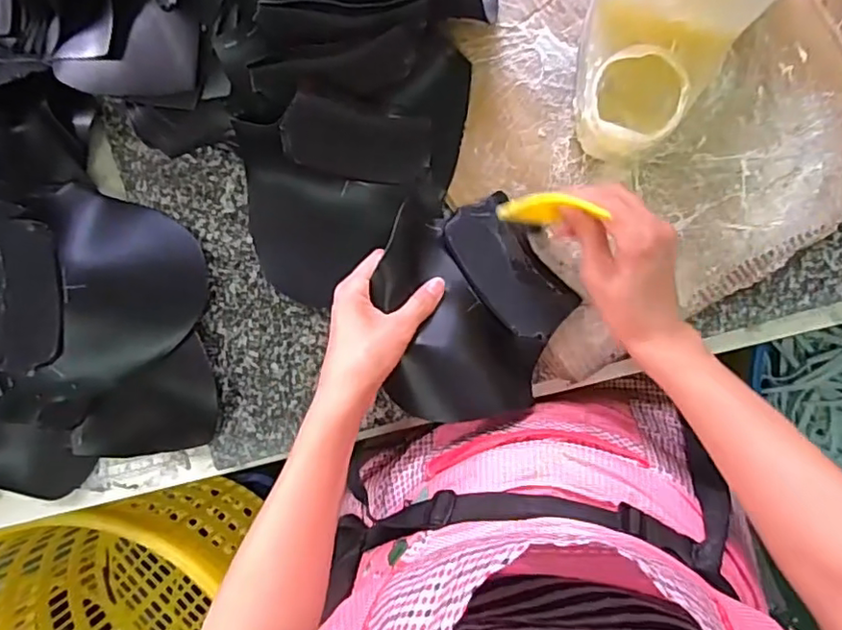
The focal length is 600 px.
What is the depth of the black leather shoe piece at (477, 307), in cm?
49.5
